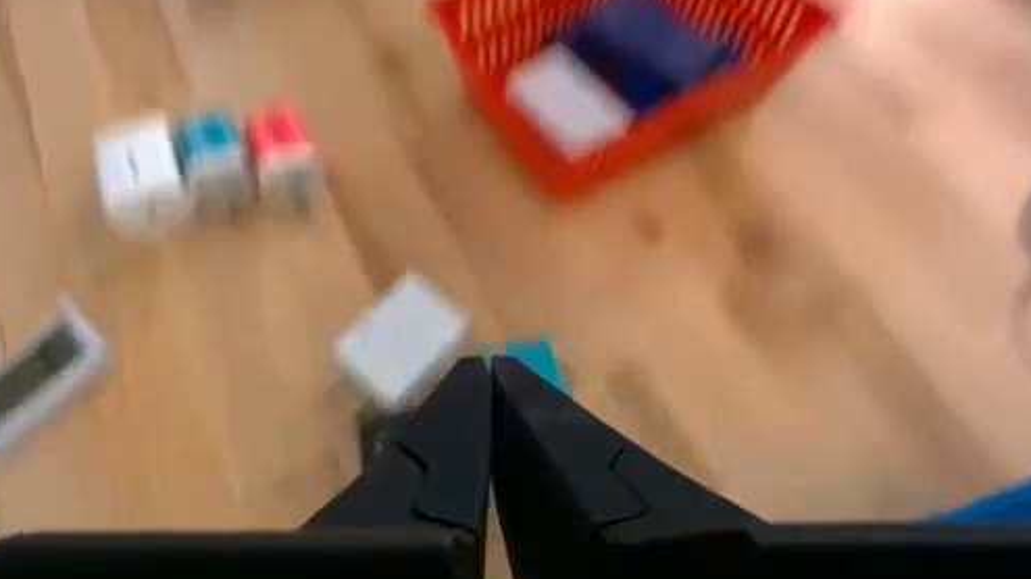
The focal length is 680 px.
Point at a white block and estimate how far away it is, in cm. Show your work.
Pixel: (400, 338)
Edges: (358, 389), (449, 298)
Size in pixels = √((449 − 358)² + (389 − 298)²) = 129 px
True size ≈ 5.3 cm
Depth = focal length × true size / size in pixels = 680 × 5.3 / 129 = 27.9 cm
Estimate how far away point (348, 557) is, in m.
0.034
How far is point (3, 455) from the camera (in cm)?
28.6
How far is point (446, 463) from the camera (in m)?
0.070
